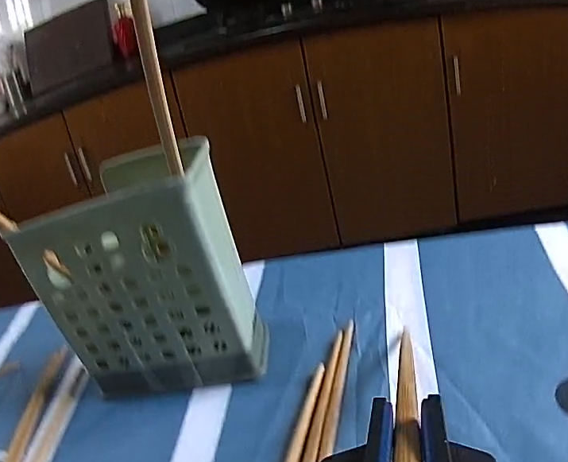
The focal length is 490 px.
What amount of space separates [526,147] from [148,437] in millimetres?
1407

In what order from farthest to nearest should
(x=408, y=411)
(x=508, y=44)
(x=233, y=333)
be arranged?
(x=508, y=44), (x=233, y=333), (x=408, y=411)

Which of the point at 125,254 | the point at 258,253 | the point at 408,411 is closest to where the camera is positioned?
the point at 408,411

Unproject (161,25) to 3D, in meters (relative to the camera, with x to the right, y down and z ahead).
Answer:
(-0.527, -0.820, 1.818)

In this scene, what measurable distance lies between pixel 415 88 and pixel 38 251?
1.238 metres

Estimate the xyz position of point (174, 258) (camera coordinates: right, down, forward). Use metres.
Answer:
(-0.061, 0.014, 0.268)

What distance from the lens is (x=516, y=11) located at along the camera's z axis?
1.175 m

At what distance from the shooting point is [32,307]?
1.605 ft

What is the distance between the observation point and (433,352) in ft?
0.953

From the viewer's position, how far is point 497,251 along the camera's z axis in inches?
14.50

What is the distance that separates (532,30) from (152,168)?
1292mm

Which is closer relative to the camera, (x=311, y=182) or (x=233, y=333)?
(x=233, y=333)

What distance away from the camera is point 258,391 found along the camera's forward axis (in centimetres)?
30.2

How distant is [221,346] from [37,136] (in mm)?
1447

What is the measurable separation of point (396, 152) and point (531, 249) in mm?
1091

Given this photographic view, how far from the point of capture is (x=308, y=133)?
140.9 centimetres

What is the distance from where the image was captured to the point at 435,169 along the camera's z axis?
1.430 metres

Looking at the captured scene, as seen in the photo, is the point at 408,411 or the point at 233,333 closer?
the point at 408,411

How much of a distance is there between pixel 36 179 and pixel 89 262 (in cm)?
146.7

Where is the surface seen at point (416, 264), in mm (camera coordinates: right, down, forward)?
(105, 26, 378)

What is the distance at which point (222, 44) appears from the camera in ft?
4.290

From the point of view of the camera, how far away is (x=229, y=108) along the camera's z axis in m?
1.389

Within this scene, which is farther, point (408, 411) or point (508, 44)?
point (508, 44)
